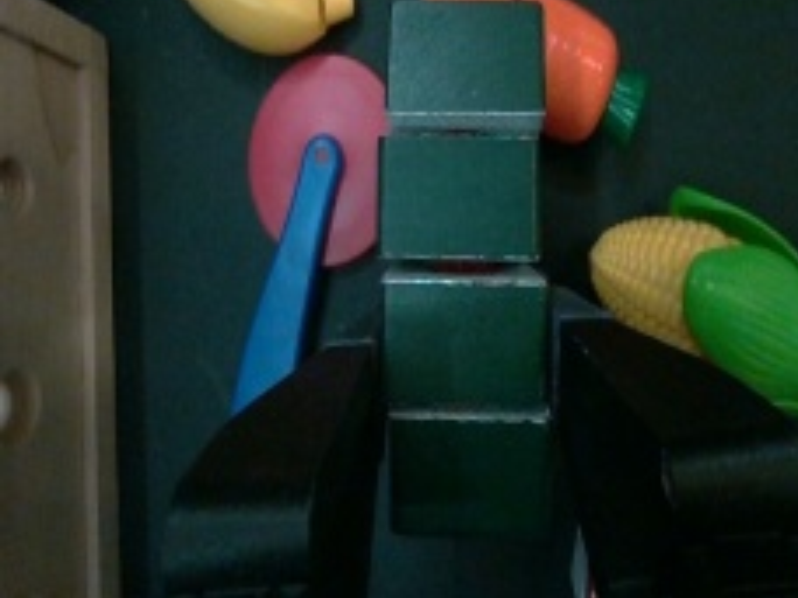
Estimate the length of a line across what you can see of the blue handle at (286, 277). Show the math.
Actual size ≈ 1.6 cm
Edges: (270, 273), (314, 284)
Apparent size = √((314 − 270)² + (284 − 273)²) = 45 px
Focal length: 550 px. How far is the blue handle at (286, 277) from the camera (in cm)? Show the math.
Depth = focal length × actual size / apparent size = 550 × 1.6 / 45 = 19.6 cm
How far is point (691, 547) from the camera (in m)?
0.07
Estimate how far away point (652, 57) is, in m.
0.20
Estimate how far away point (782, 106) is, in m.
0.20
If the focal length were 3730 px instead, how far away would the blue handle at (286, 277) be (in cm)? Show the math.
Depth = focal length × actual size / apparent size = 3730 × 1.6 / 45 = 132.6 cm
